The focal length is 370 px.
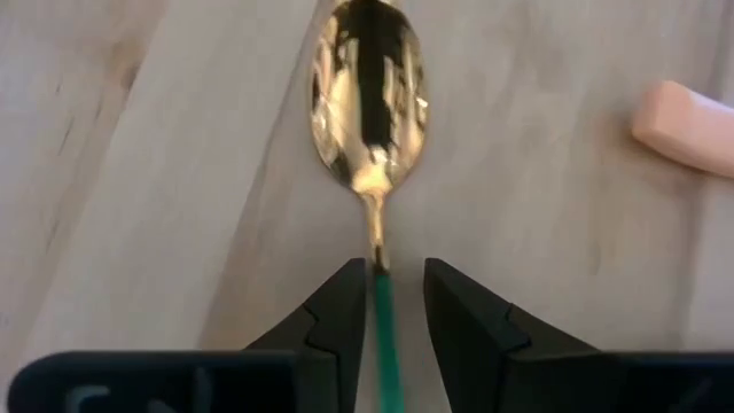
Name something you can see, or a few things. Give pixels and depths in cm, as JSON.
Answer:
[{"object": "spoon", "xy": [369, 103], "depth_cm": 10.3}]

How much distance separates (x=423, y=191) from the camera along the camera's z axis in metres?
0.111

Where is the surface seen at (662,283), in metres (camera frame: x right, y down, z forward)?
(0.090, 0.023, 0.111)

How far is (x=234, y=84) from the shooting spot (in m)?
0.113

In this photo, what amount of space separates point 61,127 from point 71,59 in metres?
0.022

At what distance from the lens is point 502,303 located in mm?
76

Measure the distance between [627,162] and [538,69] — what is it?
0.041m

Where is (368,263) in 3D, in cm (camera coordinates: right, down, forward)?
(0.1, 1.5, 10.5)

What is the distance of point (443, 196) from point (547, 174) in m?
0.034

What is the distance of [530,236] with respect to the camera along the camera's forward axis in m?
0.111

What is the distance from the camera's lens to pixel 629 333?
0.358 feet

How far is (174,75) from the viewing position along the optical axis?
11.3cm

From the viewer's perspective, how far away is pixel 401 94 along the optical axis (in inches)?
4.13

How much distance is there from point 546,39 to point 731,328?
10.4cm

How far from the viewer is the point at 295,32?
11.6cm
